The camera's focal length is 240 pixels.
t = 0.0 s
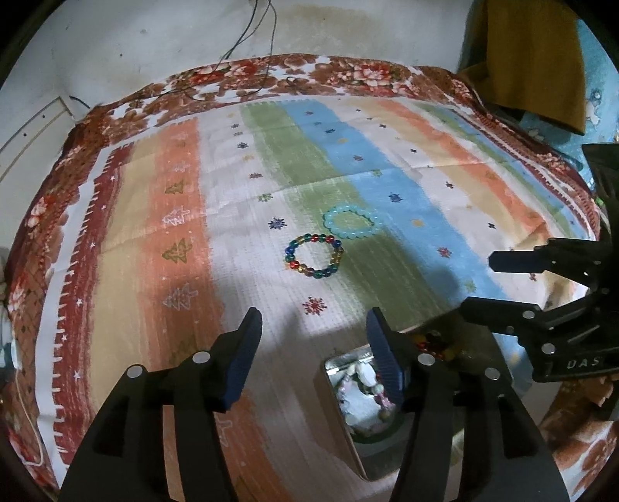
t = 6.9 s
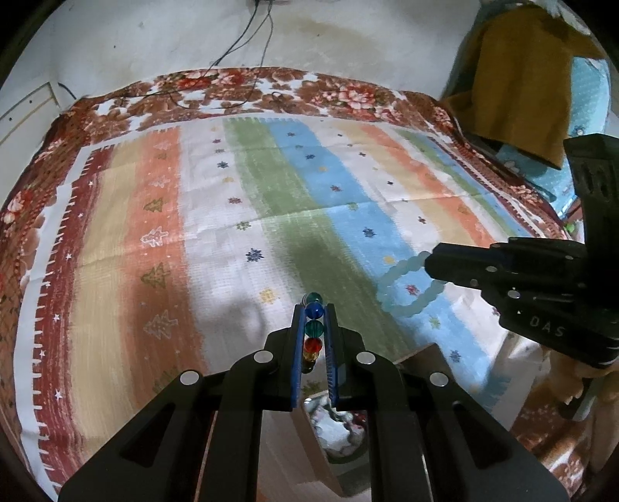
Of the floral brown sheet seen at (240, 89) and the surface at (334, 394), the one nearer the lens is the surface at (334, 394).
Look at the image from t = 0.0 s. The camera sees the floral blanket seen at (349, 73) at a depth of 29.2 inches.
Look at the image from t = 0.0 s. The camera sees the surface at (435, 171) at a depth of 16.0 inches.
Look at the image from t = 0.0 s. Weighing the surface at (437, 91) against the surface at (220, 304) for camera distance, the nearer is the surface at (220, 304).
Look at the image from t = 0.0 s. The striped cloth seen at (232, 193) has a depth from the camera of 12.8 inches.
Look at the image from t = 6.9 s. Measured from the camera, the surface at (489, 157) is 34.9 inches away.
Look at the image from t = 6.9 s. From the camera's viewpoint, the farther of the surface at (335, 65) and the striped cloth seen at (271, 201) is the surface at (335, 65).
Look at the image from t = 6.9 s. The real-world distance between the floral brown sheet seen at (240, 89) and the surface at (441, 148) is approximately 33.0 inches.
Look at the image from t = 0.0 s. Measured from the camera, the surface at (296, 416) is 6.6 inches away.
